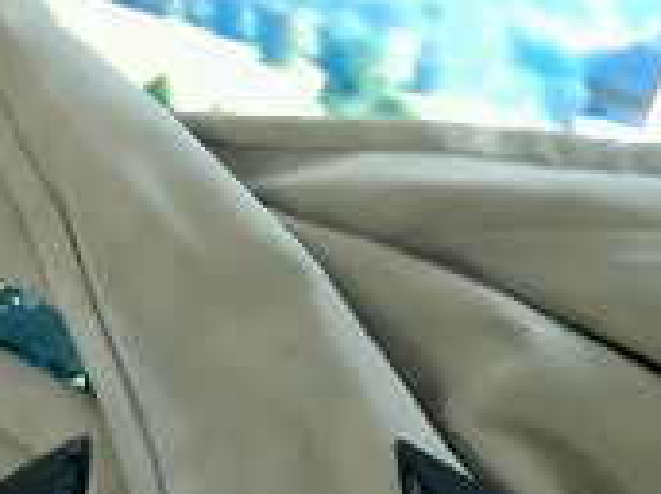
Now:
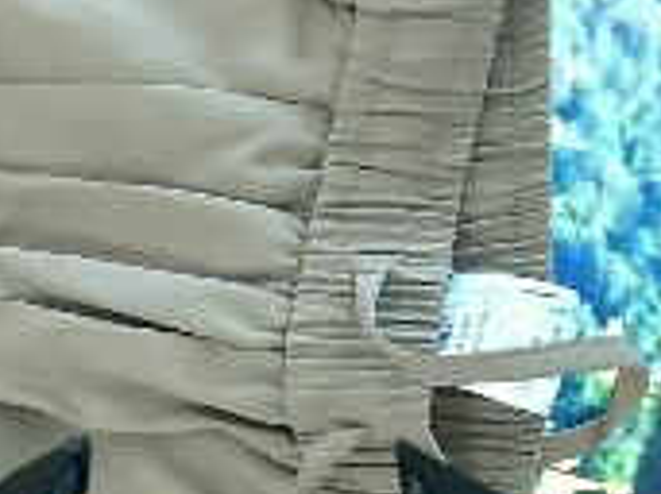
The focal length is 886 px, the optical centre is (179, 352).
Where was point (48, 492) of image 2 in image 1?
on the gripper
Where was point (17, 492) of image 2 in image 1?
on the gripper
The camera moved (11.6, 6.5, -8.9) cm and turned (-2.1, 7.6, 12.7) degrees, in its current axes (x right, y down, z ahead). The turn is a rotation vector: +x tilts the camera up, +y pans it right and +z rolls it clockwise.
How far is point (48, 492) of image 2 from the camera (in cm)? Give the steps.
In image 1: it moves with the camera, so can't triangulate
Depth ≈ 14.6 cm
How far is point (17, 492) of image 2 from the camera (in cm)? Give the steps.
In image 1: it moves with the camera, so can't triangulate
Depth ≈ 14.5 cm
